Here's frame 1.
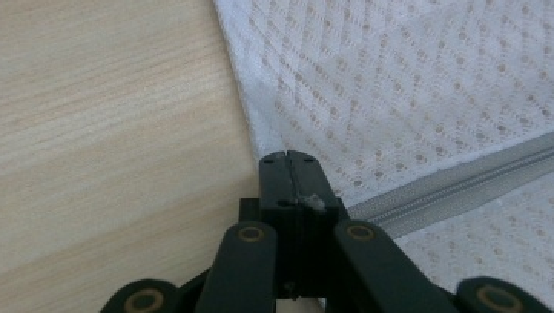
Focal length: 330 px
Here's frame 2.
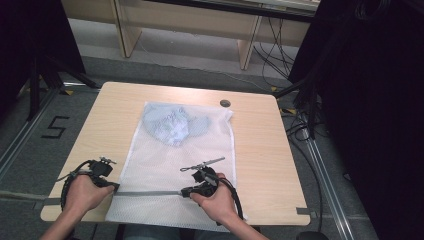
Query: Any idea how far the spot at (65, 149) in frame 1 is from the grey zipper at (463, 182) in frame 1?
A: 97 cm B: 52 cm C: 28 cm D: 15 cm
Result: D
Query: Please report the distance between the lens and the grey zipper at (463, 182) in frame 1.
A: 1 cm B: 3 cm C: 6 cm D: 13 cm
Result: D
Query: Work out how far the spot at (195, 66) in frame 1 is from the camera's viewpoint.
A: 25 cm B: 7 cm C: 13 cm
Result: C
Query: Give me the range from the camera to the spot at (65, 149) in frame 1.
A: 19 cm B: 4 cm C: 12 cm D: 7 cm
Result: C
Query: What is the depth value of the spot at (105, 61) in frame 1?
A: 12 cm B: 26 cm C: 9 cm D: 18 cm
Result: A
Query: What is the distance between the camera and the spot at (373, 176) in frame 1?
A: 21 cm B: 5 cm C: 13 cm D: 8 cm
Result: C
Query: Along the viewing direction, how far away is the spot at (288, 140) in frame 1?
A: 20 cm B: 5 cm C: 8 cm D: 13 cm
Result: D
